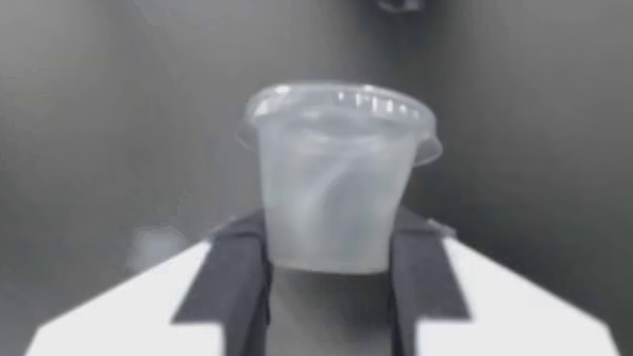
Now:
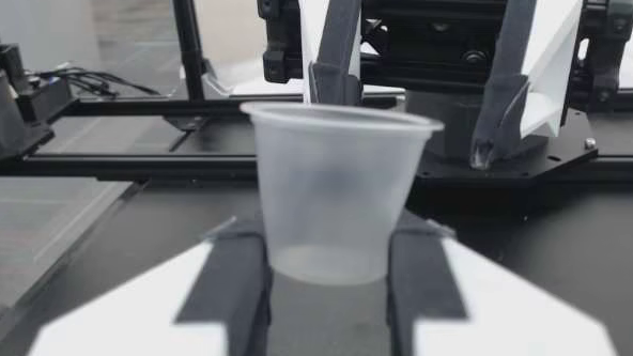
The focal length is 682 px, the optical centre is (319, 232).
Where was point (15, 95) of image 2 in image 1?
out of view
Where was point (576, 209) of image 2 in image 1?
out of view
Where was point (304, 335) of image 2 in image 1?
[209, 108]
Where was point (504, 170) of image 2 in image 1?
out of view
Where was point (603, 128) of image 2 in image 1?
out of view
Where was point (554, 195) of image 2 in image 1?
out of view
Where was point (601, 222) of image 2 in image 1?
out of view
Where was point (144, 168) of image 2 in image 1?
out of view
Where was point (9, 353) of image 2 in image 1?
out of view
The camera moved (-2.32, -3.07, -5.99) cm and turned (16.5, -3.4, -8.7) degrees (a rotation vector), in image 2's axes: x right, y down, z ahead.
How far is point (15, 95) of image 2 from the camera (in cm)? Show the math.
In image 1: out of view, so can't triangulate
Estimated depth ≈ 75.1 cm
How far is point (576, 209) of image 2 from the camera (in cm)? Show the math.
In image 1: out of view, so can't triangulate
Estimated depth ≈ 50.9 cm
